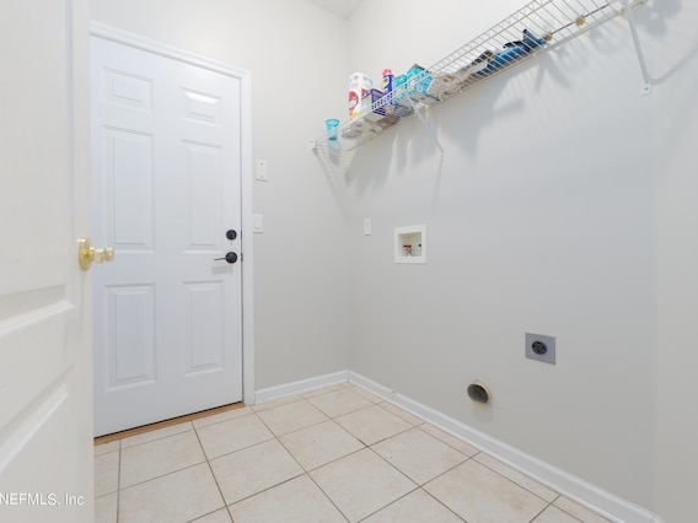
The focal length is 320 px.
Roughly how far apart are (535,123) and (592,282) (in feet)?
2.14

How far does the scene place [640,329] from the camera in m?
1.04

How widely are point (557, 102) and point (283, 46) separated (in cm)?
167

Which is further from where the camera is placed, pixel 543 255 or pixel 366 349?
pixel 366 349

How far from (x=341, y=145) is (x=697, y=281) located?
1906 mm

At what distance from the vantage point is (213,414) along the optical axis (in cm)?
182

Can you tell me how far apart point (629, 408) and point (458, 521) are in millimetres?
667

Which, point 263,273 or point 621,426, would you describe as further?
point 263,273

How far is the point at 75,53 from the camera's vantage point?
625 millimetres

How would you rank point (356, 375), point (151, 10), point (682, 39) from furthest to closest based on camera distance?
1. point (356, 375)
2. point (151, 10)
3. point (682, 39)

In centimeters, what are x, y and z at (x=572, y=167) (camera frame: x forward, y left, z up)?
(121, -82, 34)

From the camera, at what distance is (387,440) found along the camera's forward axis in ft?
5.10

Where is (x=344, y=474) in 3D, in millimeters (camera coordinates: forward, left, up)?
(1308, 19, -860)

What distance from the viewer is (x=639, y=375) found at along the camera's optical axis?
1.05 metres

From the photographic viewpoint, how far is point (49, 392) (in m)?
0.50

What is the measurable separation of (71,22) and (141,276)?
4.28 feet

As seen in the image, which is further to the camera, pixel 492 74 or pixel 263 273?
pixel 263 273

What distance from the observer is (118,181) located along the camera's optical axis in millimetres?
1595

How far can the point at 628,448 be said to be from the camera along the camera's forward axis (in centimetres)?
107

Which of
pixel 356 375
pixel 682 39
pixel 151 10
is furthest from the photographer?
pixel 356 375

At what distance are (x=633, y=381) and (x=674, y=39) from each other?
3.41 feet

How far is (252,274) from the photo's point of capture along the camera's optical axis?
6.43 feet

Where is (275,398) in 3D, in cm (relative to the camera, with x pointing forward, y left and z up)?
(201, 46, -85)
